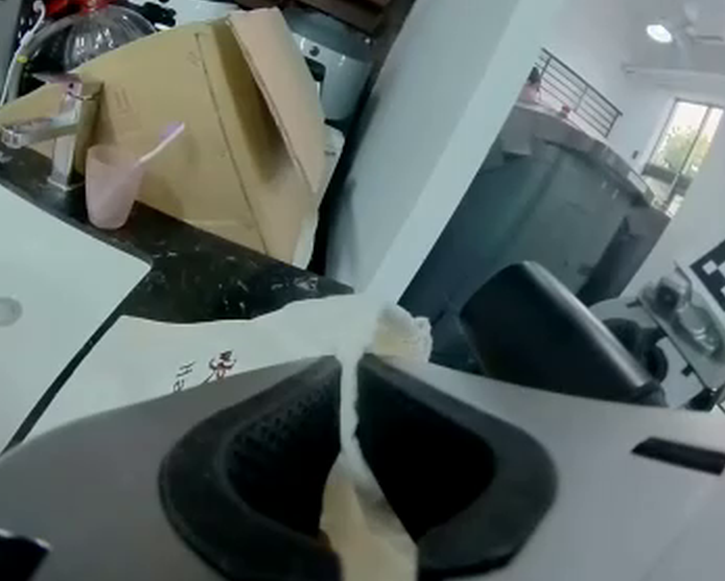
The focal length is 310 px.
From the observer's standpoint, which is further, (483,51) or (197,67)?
(483,51)

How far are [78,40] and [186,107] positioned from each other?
0.501 metres

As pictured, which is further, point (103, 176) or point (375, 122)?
point (375, 122)

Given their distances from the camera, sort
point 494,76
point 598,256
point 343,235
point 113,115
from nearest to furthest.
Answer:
point 113,115 → point 494,76 → point 598,256 → point 343,235

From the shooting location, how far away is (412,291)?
987 mm

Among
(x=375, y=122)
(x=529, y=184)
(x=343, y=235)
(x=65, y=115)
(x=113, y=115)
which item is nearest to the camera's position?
(x=65, y=115)

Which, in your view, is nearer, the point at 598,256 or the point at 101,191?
the point at 101,191

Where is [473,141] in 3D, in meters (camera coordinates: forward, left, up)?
(0.601, -0.244, 0.309)

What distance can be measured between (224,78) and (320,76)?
102.0 centimetres

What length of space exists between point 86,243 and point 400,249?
2.035 ft

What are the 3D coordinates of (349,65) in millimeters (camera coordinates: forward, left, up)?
(1111, 46, 950)

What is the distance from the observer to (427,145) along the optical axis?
0.723 metres

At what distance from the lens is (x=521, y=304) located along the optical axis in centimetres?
17.0

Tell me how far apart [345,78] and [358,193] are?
0.518 metres

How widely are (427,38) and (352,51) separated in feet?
1.097

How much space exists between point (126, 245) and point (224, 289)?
0.489 feet

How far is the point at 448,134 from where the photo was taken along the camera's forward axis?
0.622 metres

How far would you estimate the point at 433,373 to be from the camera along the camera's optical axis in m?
0.101

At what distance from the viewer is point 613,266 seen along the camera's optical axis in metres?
0.984

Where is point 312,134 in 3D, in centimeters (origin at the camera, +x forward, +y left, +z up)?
(46.1, 8.2, 25.0)

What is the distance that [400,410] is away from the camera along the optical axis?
3.74 inches

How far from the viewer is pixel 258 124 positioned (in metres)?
0.380

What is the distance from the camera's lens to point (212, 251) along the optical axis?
440mm
